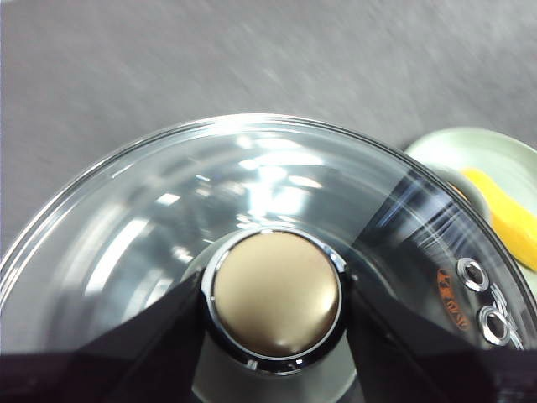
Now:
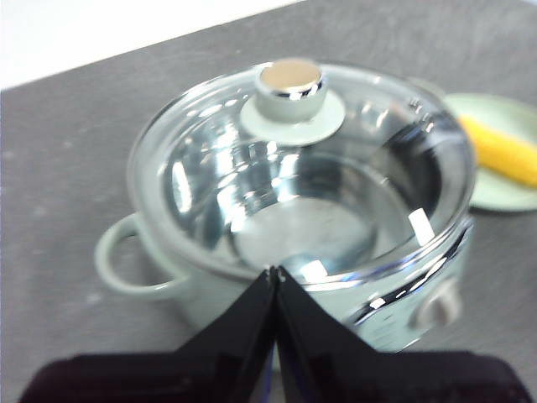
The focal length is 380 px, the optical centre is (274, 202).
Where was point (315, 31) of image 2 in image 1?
out of view
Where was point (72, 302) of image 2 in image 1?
out of view
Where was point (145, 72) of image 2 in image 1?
[74, 29]
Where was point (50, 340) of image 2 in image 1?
out of view
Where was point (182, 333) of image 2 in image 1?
out of view
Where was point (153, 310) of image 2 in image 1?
out of view
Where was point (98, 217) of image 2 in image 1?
hidden
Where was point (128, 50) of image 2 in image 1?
out of view
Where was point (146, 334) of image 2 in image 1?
out of view
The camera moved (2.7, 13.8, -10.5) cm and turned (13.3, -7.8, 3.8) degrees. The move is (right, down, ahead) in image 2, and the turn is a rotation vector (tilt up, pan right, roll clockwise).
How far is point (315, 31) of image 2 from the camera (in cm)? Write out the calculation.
Same point in image 1: out of view, so can't triangulate
Depth: about 71.4 cm
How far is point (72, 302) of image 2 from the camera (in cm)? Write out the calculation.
Same point in image 1: out of view, so can't triangulate
Depth: about 36.0 cm
